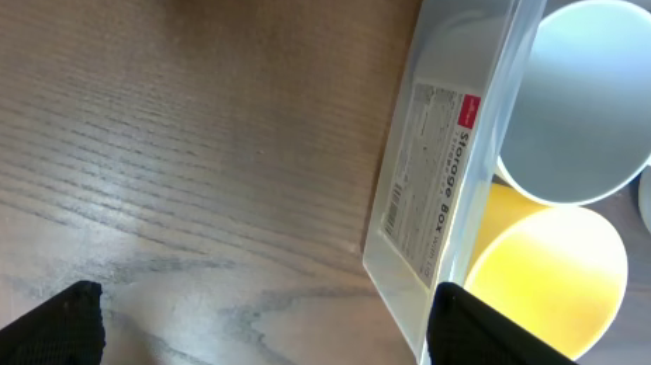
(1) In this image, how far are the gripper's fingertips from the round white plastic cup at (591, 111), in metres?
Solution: 0.185
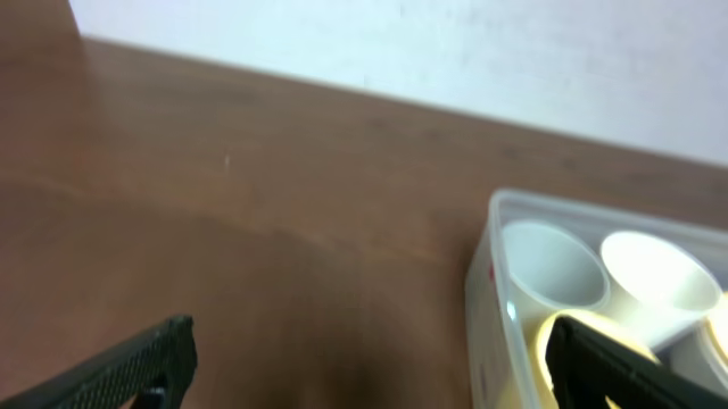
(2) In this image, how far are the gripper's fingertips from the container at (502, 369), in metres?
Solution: 0.142
